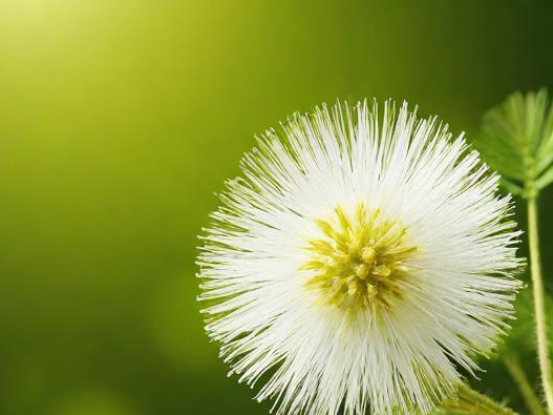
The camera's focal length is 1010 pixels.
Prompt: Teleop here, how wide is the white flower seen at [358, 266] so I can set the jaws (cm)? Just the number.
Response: 2.4

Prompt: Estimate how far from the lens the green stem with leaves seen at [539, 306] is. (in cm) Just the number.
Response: 7.6

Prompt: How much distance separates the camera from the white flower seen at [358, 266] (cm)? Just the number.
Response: 7.3

